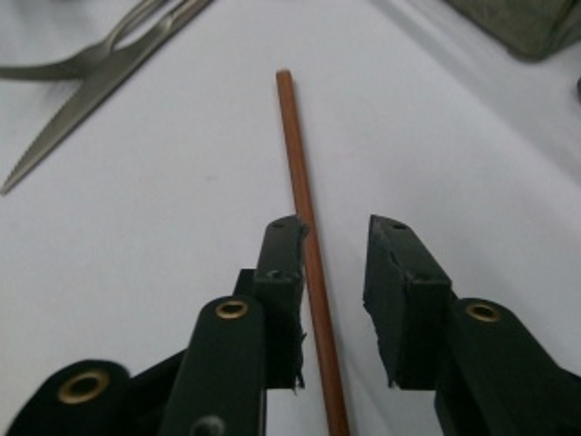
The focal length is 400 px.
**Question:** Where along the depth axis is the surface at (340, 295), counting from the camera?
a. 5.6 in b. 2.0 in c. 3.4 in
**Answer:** a.

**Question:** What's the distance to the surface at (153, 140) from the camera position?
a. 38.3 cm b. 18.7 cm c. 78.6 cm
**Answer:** b.

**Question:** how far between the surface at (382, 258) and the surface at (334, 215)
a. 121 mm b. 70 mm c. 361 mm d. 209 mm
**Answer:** b.

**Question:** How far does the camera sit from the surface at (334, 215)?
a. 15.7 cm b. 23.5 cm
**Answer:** a.

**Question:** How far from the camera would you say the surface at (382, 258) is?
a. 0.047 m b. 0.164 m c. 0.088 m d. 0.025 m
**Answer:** c.

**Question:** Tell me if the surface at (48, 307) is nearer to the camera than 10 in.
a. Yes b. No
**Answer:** a.

